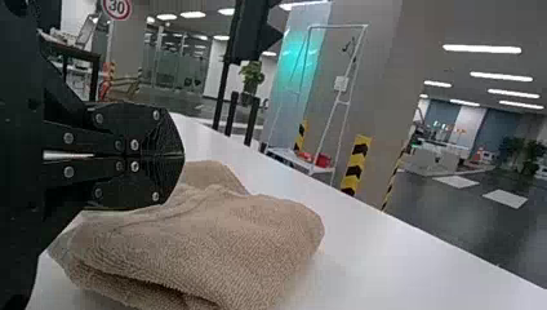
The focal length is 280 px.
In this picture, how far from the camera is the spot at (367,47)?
Approximately 222.9 cm

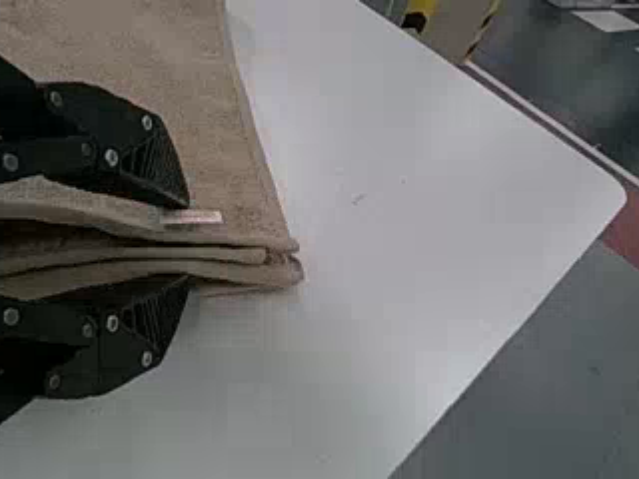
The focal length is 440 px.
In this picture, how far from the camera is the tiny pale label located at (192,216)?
Approximately 22.6 cm

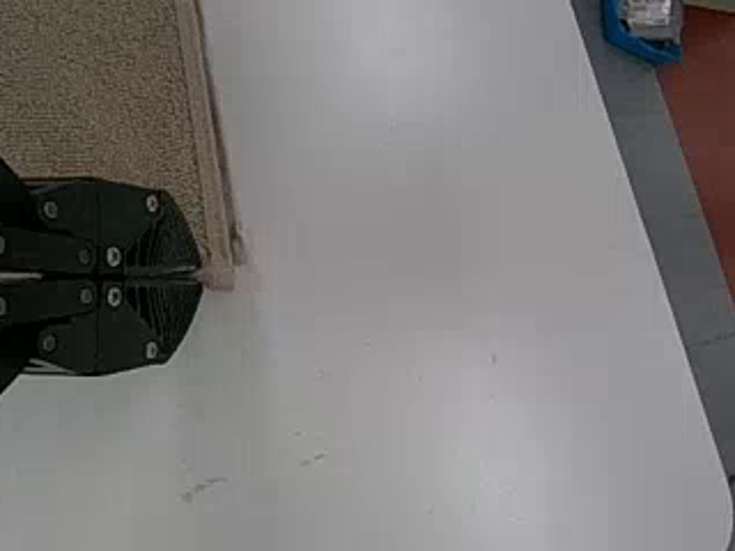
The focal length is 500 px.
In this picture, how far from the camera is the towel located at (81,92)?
Approximately 20.9 cm

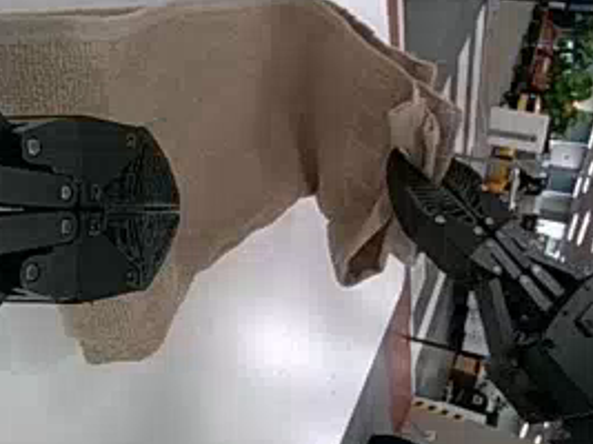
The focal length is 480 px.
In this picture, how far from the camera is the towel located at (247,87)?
Approximately 31.5 cm

